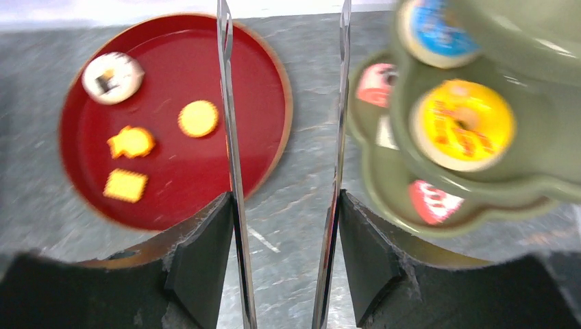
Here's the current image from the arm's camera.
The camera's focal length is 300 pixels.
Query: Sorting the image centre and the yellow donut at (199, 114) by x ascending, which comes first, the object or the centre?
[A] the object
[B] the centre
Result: A
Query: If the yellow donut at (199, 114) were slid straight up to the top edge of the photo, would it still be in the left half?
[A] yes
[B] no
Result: A
